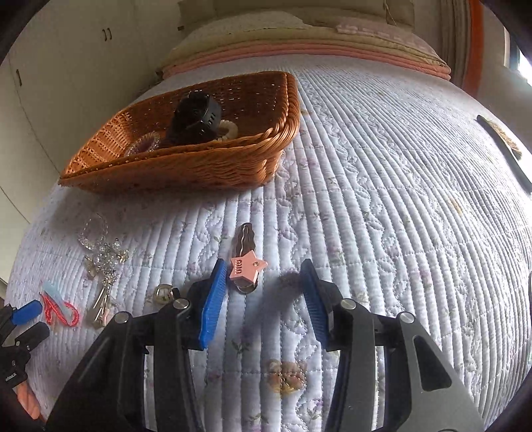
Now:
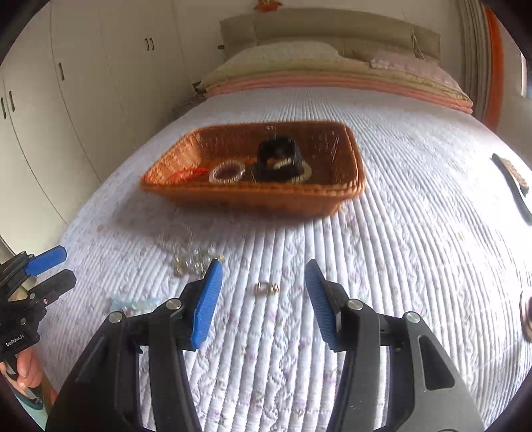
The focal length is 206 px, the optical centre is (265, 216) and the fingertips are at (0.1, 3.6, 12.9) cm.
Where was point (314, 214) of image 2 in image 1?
[237, 183]
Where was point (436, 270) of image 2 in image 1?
[425, 257]
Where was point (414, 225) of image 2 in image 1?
[388, 190]
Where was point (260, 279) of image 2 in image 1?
[162, 278]
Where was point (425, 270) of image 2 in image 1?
[409, 258]
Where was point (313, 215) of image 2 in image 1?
[236, 185]
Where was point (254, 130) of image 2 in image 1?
[181, 96]
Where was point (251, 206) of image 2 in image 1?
[163, 183]
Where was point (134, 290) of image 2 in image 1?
[60, 297]
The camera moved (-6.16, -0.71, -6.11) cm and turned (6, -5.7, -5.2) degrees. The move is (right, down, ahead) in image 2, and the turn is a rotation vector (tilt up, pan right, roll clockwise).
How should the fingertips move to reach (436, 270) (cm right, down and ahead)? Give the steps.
In image 1: (425, 257)
Lens distortion: too large to triangulate
Estimated depth: about 16.0 cm
Right of the camera: about 18.6 cm
Down from the camera: about 5.9 cm
Offset = (right, down, depth) - fingertips = (18.6, 5.9, 16.0) - (0.1, 3.6, 12.9) = (18.5, 2.3, 3.1) cm
Between the fingers? no
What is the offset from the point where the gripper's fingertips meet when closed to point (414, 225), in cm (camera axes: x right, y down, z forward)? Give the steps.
In image 1: (388, 190)
Lens distortion: too large to triangulate
Estimated depth: about 20.7 cm
Right of the camera: about 18.7 cm
Down from the camera: about 1.1 cm
Offset = (right, down, depth) - fingertips = (18.7, 1.1, 20.7) - (0.1, 3.6, 12.9) = (18.6, -2.5, 7.8) cm
Between the fingers? no
